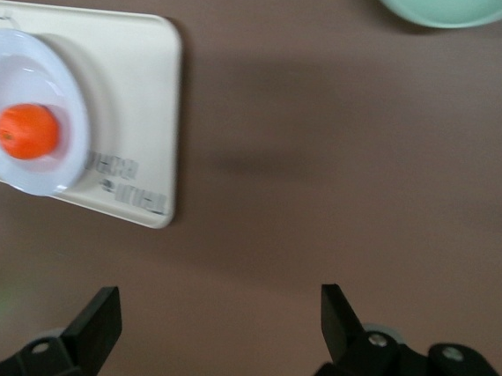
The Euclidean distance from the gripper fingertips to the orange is 39.3cm.
